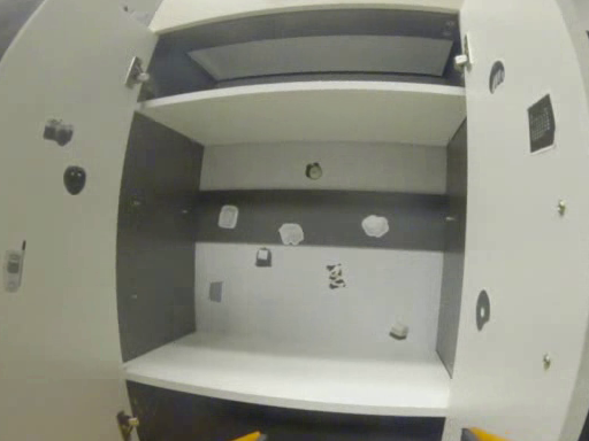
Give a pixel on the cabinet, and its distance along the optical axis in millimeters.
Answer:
(313, 122), 576 millimeters

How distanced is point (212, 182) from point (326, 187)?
233 mm

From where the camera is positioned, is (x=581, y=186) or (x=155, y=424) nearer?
(x=581, y=186)

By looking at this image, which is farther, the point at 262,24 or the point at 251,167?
the point at 251,167

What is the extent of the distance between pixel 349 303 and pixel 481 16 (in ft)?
1.882

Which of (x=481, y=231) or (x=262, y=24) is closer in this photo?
(x=481, y=231)

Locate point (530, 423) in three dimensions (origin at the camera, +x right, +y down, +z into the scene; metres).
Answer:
(0.145, 0.140, 0.161)

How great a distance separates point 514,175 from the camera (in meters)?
0.247

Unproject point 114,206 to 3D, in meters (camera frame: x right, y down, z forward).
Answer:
(-0.253, -0.033, 0.476)

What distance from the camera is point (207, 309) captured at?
73.2 cm

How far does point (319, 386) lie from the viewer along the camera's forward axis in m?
0.490

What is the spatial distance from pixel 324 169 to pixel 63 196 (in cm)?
45.6

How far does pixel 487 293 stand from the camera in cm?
29.6

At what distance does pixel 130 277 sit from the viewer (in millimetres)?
518

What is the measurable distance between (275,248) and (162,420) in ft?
1.401

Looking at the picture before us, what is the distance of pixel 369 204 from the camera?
66.3 centimetres

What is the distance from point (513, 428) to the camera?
0.601 ft

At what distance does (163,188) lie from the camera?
61.0cm
